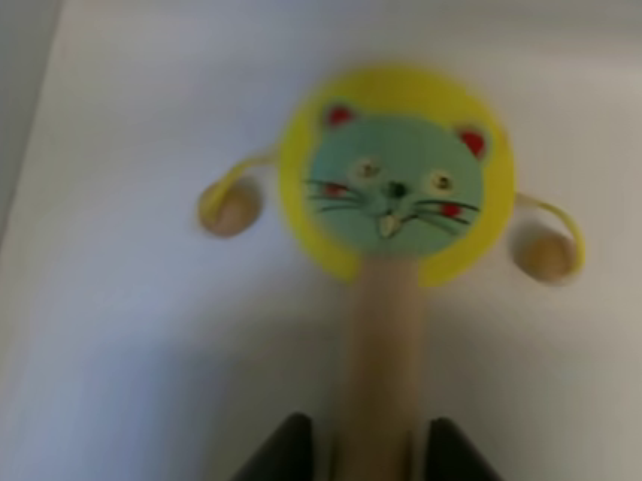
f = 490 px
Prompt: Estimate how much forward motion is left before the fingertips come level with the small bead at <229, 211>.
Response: About 1.0in along the axis.

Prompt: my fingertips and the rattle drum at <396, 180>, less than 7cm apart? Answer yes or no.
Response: yes

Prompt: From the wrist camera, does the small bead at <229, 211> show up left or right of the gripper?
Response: Left!

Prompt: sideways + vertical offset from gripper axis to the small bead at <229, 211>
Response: Move 1.2in left and 1.4in up.

